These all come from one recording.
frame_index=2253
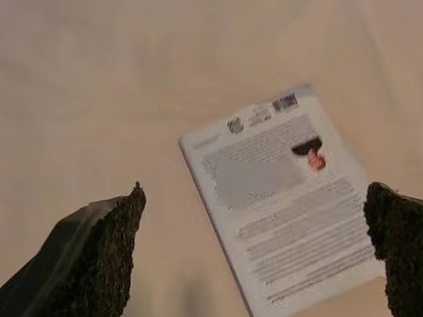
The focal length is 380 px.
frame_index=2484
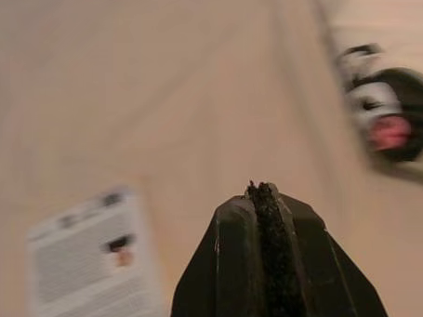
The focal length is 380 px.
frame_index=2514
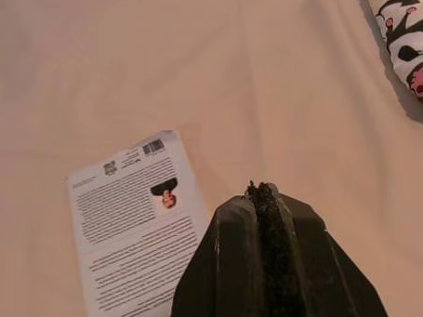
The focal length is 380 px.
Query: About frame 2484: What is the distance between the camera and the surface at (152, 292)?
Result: 35.2 cm
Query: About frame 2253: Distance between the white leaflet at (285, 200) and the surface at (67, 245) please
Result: 28.1 cm
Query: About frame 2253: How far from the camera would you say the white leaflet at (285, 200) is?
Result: 33.6 cm
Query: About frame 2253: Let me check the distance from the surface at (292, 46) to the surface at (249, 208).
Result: 20.0 cm
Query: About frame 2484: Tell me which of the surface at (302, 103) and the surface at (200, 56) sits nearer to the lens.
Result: the surface at (302, 103)
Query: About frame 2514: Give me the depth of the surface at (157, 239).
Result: 36.7 cm
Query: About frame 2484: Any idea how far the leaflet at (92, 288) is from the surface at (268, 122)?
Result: 27.0 cm
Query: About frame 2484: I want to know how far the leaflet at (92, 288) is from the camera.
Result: 36.6 cm
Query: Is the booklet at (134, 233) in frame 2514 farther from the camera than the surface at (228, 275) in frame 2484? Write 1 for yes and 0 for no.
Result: 1
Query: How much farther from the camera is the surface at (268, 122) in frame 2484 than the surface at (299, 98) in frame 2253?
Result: 7.0 cm
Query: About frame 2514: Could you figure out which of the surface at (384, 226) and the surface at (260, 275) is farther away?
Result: the surface at (384, 226)
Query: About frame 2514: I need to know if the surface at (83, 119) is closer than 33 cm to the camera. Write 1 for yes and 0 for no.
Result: 0
